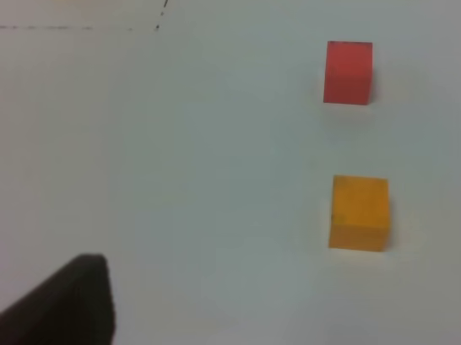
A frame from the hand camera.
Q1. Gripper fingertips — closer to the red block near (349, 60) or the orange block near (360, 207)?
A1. the orange block

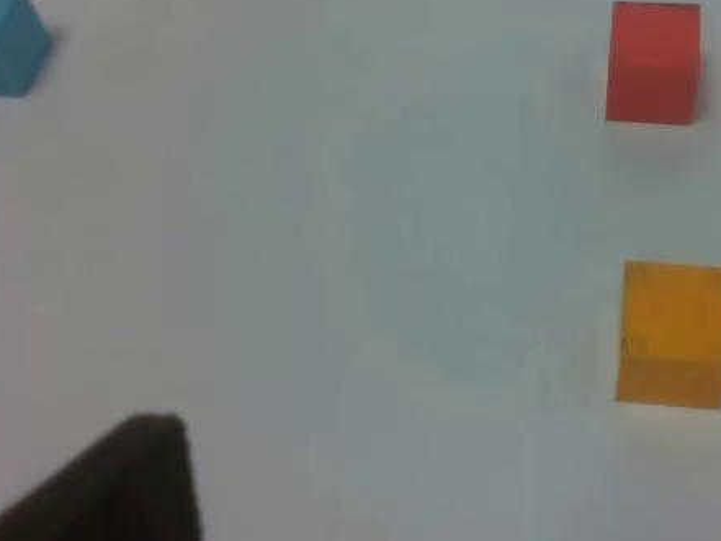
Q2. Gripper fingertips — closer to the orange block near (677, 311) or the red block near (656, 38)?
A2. the orange block

